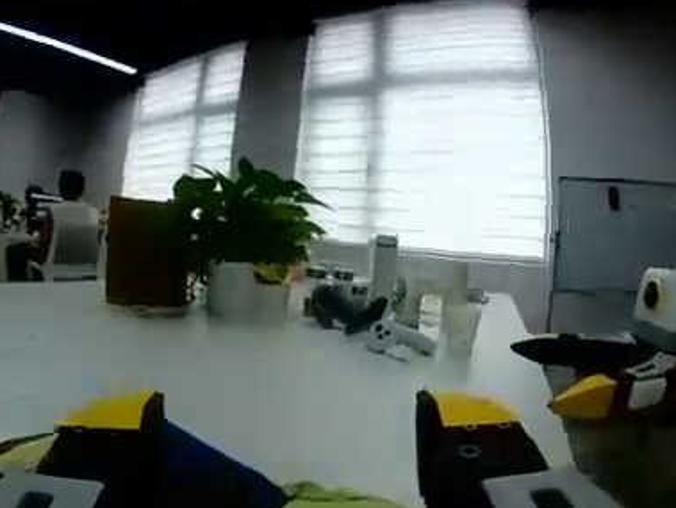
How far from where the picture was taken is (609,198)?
1.56 m

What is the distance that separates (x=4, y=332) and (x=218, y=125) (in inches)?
117.86

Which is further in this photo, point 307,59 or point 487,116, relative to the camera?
point 307,59

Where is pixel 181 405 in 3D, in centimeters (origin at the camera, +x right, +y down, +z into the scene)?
(-16.9, 17.2, 36.7)

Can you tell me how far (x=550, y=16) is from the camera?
1.83m

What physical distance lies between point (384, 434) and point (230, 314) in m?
0.54

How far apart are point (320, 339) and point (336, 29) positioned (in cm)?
264.3

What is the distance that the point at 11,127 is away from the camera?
10.426 feet

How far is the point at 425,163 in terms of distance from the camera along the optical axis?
2.31m

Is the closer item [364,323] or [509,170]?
[364,323]

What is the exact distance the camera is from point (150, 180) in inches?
136.80

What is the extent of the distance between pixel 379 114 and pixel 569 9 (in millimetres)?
1622

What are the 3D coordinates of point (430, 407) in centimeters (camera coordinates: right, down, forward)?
(2.9, 4.6, 10.4)

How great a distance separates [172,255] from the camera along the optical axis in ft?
2.78

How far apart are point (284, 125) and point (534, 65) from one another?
6.134 feet

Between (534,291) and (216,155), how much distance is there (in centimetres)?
268.8

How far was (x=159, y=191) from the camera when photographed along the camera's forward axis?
3.40 m

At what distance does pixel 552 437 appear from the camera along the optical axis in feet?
1.11

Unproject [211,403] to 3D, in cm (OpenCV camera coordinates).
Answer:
(-14.1, 17.5, 38.9)

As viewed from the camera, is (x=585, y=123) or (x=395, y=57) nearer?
(x=585, y=123)

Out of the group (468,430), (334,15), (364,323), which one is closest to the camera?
(468,430)

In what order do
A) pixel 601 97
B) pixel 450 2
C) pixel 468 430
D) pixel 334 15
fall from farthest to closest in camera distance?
pixel 334 15 > pixel 450 2 > pixel 601 97 > pixel 468 430

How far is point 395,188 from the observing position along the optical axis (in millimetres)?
2397
